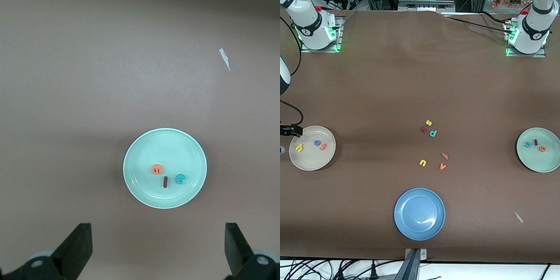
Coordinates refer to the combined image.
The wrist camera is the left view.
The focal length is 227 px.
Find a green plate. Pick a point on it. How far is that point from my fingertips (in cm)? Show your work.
Where the fingertips would meet: at (159, 227), depth ≈ 16.4 cm
Green plate: at (166, 146), depth ≈ 54.6 cm
Forward = object depth − fingertip depth = 54.6 − 16.4 = 38.2 cm
Right of the fingertips ≈ -0.6 cm
Down from the fingertips ≈ -5.4 cm
Total distance = √(forward² + right² + down²) = √(38.2² + (-0.6)² + (-5.4)²) = 38.6 cm
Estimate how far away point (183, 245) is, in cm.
59.8
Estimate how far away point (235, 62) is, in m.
0.532
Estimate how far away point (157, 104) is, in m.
0.533
